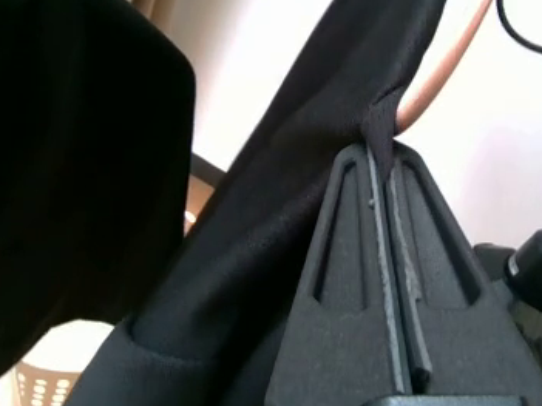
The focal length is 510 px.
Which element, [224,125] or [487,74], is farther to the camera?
[224,125]

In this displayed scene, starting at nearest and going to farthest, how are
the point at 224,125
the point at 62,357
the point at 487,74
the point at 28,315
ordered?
the point at 28,315 → the point at 62,357 → the point at 487,74 → the point at 224,125

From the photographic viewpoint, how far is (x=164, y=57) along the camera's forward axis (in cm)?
37.9

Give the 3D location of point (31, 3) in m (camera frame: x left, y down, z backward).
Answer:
(0.138, -0.116, -0.303)

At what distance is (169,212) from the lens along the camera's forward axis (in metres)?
0.493

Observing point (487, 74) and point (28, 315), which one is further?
point (487, 74)

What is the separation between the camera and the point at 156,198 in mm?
478

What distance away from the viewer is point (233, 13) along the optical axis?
152.8 centimetres

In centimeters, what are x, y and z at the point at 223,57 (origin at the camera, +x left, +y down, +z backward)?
(15.1, -47.2, -162.9)

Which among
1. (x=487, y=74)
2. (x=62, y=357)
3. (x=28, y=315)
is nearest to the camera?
(x=28, y=315)

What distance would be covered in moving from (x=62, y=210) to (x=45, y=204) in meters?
0.022

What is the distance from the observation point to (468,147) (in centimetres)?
145.1

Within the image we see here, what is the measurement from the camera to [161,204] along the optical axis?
484 millimetres

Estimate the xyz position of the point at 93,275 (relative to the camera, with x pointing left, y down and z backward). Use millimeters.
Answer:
(165, 68, -499)

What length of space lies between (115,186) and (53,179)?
60 millimetres

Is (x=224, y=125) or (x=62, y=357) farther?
(x=224, y=125)

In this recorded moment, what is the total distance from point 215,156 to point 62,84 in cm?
154.0

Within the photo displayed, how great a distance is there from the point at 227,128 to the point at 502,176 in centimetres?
93.9

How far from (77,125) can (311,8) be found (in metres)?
1.174

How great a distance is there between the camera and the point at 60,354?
3.105ft

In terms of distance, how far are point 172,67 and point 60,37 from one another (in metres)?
0.088

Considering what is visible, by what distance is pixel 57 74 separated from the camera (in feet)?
1.091

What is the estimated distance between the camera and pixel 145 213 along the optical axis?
0.484 metres
